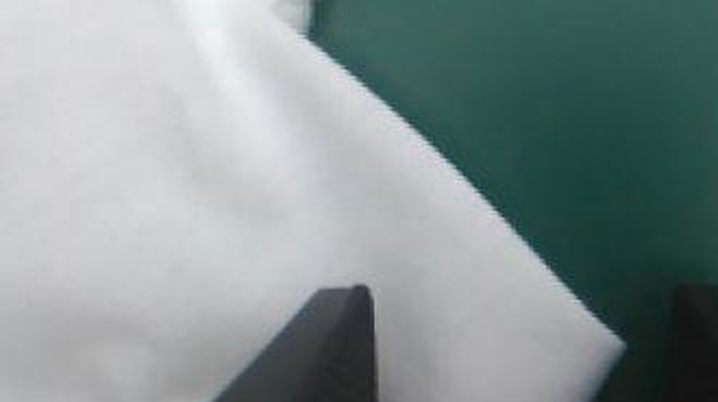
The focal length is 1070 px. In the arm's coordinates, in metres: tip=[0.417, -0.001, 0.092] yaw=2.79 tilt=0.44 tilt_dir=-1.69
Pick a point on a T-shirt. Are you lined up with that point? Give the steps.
T-shirt: at (92, 157)
Where the gripper would land: (517, 357)
Error right in the picture ≈ -0.053 m
Error up in the picture ≈ 0.022 m
Picture right, in the arm's axes = (cos(yaw), sin(yaw)) = (cos(2.79), sin(2.79)) = (-0.939, 0.344)
Picture up, in the arm's axes = (-sin(yaw), cos(yaw)) = (-0.344, -0.939)
Move = error right * picture right + error up * picture up = -0.053 * (-0.939, 0.344) + 0.022 * (-0.344, -0.939) = (0.042, -0.039) m
Goal = tip + move = (0.417, -0.001) + (0.042, -0.039) = (0.459, -0.040) m
Length of the move = sqrt(0.042^2 + (-0.039)^2) = 0.057 m
Lined up (within 0.02 m)? 0.057 >= 0.02, so no
